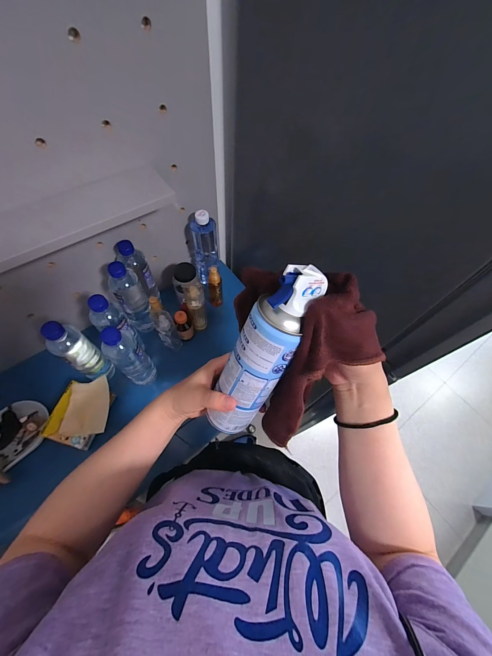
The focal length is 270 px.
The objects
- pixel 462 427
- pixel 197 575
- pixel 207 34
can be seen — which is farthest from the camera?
pixel 462 427

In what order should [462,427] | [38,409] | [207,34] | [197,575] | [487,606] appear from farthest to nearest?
[462,427] > [487,606] > [38,409] > [207,34] > [197,575]

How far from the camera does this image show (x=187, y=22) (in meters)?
0.408

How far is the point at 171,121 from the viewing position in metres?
0.497

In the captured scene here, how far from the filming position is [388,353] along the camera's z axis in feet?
1.685

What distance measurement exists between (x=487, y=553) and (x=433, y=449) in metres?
0.440

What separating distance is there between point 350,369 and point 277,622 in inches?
8.22

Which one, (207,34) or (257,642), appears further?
(207,34)

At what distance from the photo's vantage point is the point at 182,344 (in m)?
0.729

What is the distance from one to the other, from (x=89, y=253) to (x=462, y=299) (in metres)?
0.677

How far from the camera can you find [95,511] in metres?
0.312

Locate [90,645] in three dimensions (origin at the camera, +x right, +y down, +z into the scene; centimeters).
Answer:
(-9.5, 19.4, 16.4)

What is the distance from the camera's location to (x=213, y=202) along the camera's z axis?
68.3 cm

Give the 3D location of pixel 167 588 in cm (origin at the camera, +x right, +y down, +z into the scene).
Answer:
(-5.6, 18.5, 19.0)

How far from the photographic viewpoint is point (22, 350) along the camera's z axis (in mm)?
659

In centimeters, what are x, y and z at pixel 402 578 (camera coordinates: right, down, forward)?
(15.3, 24.4, 26.3)

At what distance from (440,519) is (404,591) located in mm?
1477

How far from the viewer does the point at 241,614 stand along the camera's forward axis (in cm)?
18.2

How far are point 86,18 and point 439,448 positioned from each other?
2.003 m

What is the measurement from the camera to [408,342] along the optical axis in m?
0.468

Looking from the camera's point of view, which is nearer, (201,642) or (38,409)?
(201,642)

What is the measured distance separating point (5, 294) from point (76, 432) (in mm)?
316

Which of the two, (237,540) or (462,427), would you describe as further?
(462,427)
